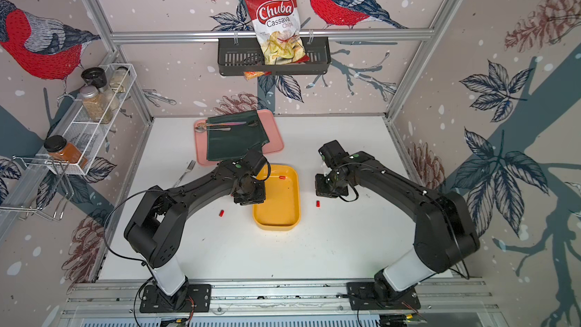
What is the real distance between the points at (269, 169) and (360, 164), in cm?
25.8
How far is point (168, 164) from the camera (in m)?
1.061
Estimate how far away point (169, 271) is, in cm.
56.6
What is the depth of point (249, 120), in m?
1.213
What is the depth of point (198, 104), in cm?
123.5
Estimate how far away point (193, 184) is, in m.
0.550
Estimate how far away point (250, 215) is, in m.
0.906
